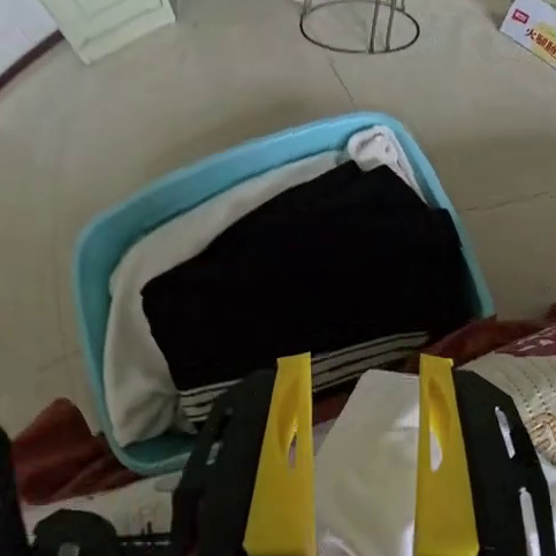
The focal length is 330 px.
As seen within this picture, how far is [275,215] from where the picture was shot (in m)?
0.376

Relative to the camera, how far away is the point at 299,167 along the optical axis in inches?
16.88

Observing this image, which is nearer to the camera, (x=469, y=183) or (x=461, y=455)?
(x=461, y=455)

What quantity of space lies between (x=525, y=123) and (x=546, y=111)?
14.3 centimetres

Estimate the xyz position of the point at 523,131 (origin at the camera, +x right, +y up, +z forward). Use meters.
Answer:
(0.626, 0.457, 0.709)

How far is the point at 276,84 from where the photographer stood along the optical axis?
0.853m

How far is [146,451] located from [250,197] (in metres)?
0.333

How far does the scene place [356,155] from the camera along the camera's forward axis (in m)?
0.409

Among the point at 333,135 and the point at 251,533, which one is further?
the point at 333,135

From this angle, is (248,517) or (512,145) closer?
(248,517)

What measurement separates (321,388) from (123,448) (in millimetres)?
257

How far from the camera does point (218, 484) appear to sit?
0.220 ft

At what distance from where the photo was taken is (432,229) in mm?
327

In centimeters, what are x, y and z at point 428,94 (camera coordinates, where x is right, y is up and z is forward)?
(36.4, 52.1, 77.5)

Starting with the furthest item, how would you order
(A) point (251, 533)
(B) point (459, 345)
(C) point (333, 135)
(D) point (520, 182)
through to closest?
(D) point (520, 182) > (C) point (333, 135) > (B) point (459, 345) > (A) point (251, 533)

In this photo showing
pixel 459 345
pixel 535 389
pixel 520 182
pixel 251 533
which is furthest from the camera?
pixel 520 182

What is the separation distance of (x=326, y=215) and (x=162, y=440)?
1.099 feet

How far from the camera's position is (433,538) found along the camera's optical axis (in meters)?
0.044

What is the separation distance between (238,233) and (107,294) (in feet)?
0.757

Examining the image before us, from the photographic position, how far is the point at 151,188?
439 millimetres

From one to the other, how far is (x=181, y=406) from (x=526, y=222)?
30.89 inches

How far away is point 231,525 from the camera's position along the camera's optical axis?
5.7 centimetres

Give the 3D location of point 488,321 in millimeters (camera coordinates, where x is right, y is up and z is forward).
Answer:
(233, -39, 311)
